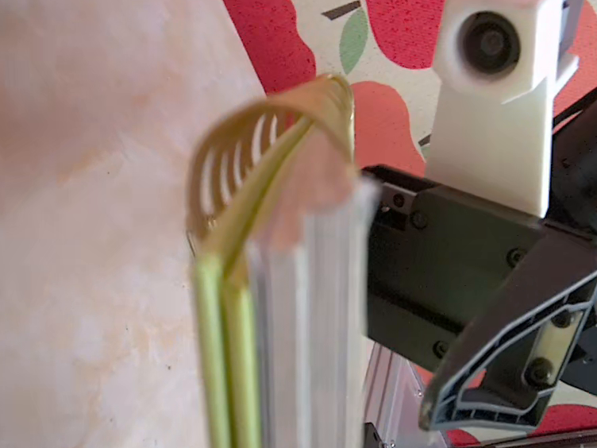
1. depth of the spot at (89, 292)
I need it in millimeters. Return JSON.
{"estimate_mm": 316}
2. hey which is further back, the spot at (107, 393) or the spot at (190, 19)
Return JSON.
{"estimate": "spot at (190, 19)"}
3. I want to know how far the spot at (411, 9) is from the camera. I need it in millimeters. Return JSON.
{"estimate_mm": 614}
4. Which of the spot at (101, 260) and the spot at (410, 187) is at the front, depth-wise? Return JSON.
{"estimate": "spot at (410, 187)"}
